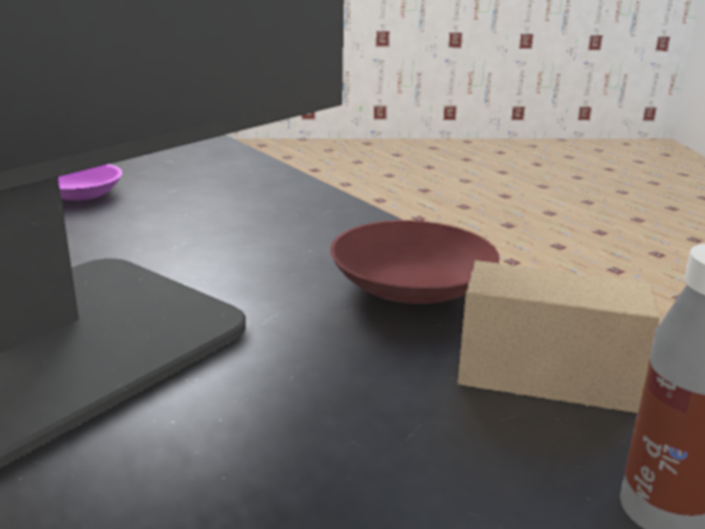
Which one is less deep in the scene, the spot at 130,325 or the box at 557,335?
the box at 557,335
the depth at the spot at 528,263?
roughly 254.4 centimeters
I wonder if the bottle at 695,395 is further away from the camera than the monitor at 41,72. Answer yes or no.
no
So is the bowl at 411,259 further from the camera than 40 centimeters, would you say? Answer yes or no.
yes
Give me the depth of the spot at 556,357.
roughly 43.1 centimeters
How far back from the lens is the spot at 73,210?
roughly 71.7 centimeters
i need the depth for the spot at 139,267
roughly 57.8 centimeters
